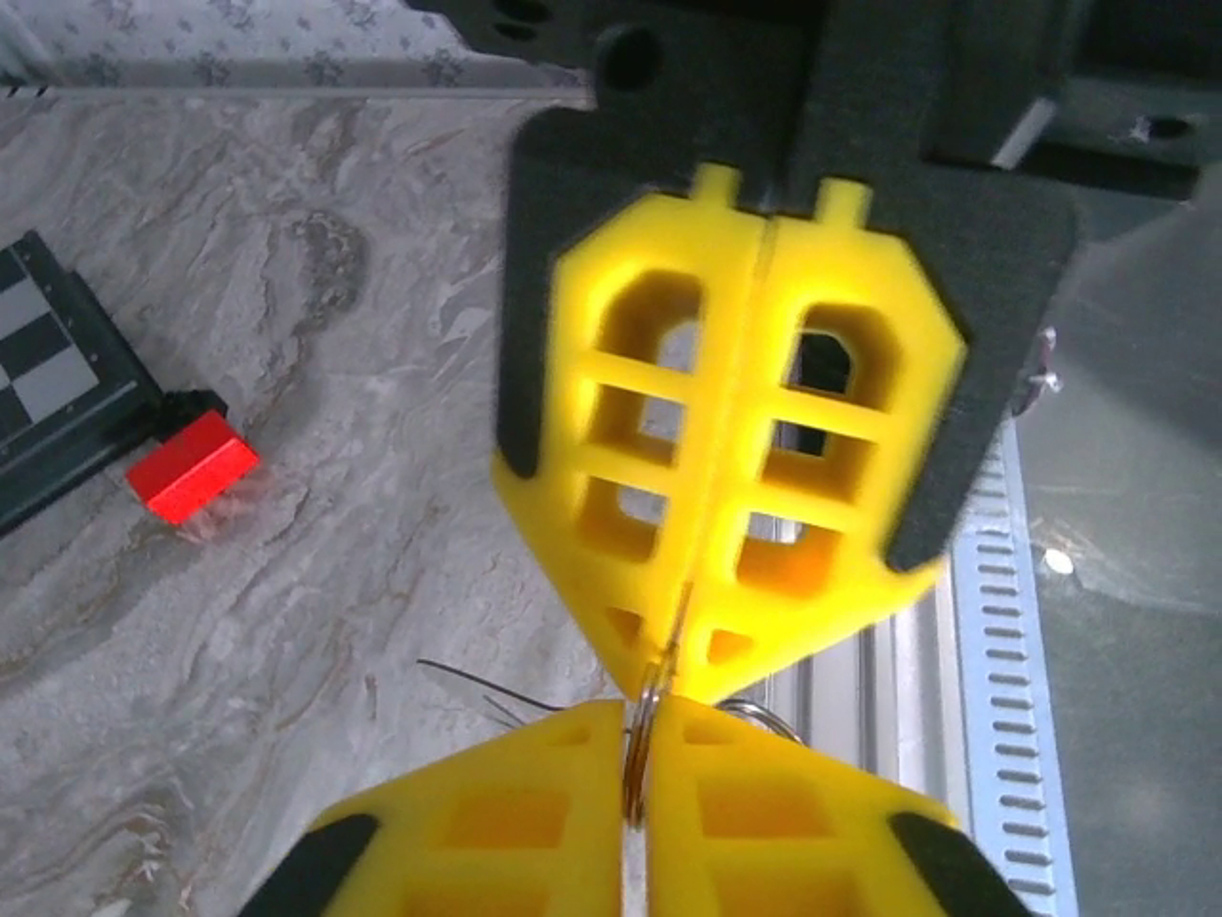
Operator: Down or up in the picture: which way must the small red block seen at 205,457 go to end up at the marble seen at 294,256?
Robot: up
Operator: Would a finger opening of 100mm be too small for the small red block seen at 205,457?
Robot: no
